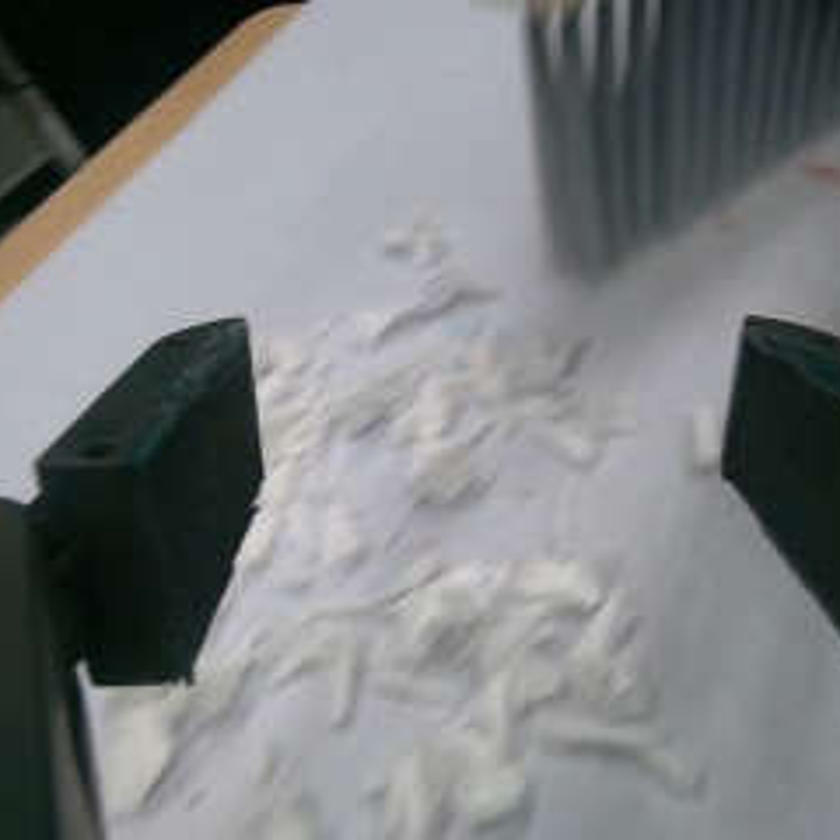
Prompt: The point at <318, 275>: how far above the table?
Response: Approximately 0.0 cm

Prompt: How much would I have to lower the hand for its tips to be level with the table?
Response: Approximately 11.9 cm

